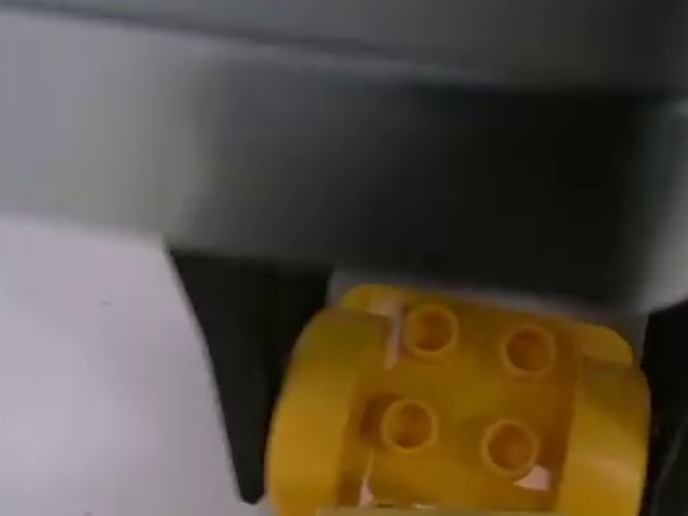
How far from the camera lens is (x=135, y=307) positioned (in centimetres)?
15.9

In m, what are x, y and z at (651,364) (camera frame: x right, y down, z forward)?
(0.049, 0.017, 0.116)

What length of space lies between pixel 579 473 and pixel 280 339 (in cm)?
5.0

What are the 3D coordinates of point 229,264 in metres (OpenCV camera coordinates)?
(-0.016, 0.001, 0.110)

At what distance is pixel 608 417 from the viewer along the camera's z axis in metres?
0.107

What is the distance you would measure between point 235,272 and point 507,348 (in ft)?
0.141

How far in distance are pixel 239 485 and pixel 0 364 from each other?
2.31 inches

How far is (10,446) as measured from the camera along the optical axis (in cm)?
15.1

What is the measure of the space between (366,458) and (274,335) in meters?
0.024

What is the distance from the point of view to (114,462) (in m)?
0.147

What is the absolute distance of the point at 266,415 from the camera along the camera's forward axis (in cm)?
12.4

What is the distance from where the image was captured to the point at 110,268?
0.163 metres

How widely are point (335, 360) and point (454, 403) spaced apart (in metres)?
0.019

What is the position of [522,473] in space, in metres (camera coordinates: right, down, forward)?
(0.026, 0.032, 0.109)

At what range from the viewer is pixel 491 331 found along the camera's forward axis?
0.390ft

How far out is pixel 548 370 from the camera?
11.3 centimetres

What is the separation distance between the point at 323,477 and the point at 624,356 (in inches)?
2.01

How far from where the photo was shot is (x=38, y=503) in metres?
0.146
